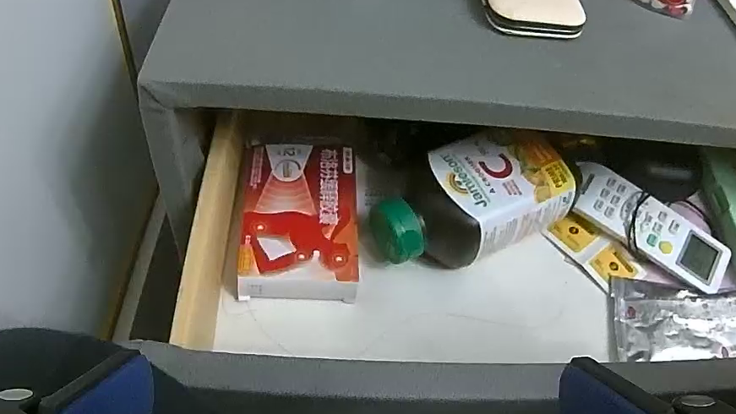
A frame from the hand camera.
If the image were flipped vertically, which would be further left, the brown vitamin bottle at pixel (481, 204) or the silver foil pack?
The brown vitamin bottle.
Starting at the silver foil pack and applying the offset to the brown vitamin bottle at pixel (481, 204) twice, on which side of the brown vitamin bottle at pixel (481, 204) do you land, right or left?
Left.
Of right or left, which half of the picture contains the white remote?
Right.
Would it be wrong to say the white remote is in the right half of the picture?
No.
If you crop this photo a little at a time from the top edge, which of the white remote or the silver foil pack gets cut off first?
The white remote.
